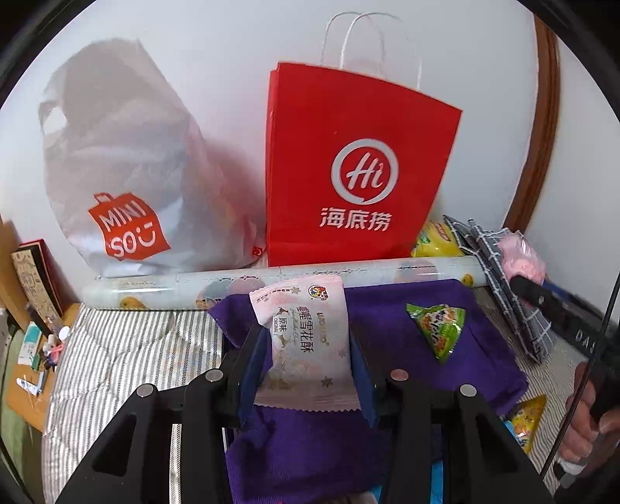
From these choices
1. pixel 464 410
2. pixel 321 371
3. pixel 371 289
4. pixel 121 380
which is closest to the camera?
pixel 464 410

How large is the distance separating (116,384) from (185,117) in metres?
0.286

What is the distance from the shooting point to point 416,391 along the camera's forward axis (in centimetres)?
6.4

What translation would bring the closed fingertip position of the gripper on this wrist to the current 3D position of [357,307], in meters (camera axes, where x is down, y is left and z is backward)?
(0.012, -0.062, -0.152)

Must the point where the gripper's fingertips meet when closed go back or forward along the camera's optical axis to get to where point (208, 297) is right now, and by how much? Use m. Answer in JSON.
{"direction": "forward", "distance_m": 0.114}

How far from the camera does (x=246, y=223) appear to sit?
329mm

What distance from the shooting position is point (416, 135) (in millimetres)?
226

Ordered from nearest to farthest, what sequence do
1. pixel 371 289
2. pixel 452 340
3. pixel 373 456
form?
1. pixel 373 456
2. pixel 452 340
3. pixel 371 289

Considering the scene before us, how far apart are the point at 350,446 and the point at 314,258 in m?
0.237

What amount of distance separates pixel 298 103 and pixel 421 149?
6.05 inches

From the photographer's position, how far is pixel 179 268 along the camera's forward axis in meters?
0.252

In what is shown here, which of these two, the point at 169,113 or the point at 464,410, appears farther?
the point at 169,113

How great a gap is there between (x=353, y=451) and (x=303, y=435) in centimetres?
4.6

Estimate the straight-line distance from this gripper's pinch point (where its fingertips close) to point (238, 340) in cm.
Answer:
11.1

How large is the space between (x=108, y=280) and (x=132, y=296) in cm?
5.0

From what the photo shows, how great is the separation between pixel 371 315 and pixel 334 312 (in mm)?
186

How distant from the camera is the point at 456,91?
0.952 ft

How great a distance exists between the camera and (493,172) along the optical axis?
41.5 centimetres

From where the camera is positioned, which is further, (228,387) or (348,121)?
(348,121)

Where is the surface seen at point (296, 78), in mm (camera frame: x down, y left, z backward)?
(-185, 9, -177)

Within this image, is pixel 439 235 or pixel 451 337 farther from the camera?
pixel 439 235

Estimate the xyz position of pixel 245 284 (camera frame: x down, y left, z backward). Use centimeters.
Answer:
(1.7, 6.6, -25.3)

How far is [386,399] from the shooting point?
6.7 cm

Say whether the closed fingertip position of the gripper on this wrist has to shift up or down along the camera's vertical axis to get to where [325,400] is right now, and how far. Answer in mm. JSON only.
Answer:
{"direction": "down", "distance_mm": 26}

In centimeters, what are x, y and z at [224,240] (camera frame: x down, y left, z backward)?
(-3.5, 9.9, -27.6)

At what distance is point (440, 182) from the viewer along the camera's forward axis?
0.887 ft

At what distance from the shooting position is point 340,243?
31.8 centimetres
